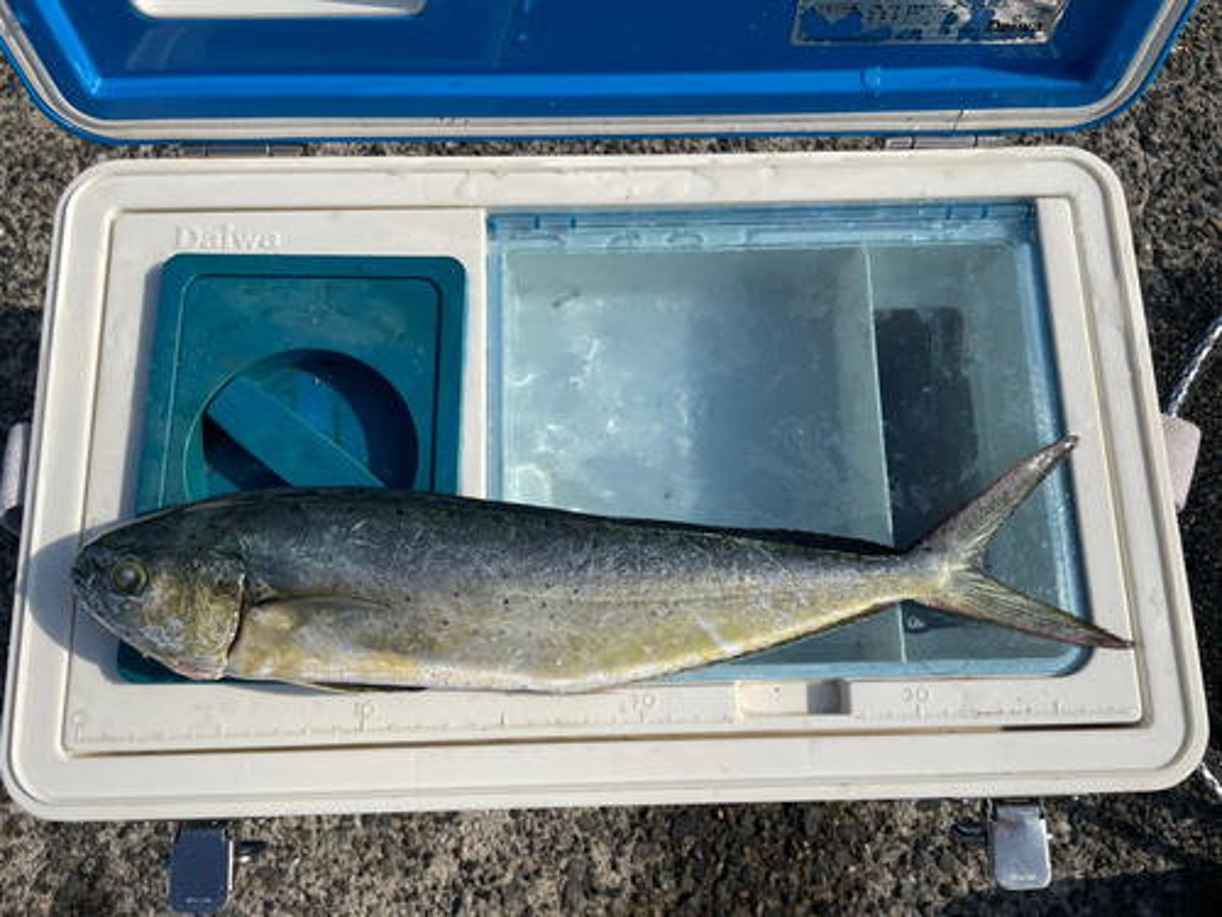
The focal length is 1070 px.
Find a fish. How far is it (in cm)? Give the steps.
Location: (519, 585)
Edge pixels: (79, 592), (1127, 644)
Size in the image = sqrt((1127 - 79)^2 + (644 - 592)^2) = 1049 px
Physical size ≈ 36.1 cm
Distance = focal length * physical size / size in the image = 1070 * 36.1 / 1049 = 36.8 cm
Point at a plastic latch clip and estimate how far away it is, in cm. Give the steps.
Location: (1020, 844)
Edge pixels: (1010, 803), (1027, 888)
Size in the image = sqrt((1027 - 1010)^2 + (888 - 803)^2) = 87 px
Physical size ≈ 3.3 cm
Distance = focal length * physical size / size in the image = 1070 * 3.3 / 87 = 40.6 cm
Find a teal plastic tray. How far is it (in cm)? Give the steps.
Location: (301, 382)
Edge pixels: (145, 441), (463, 319)
Size in the image = sqrt((463 - 145)^2 + (441 - 319)^2) = 341 px
Physical size ≈ 12.9 cm
Distance = focal length * physical size / size in the image = 1070 * 12.9 / 341 = 40.5 cm
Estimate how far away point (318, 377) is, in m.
0.417
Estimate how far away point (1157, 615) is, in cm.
39.3
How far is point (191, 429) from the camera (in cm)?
39.7
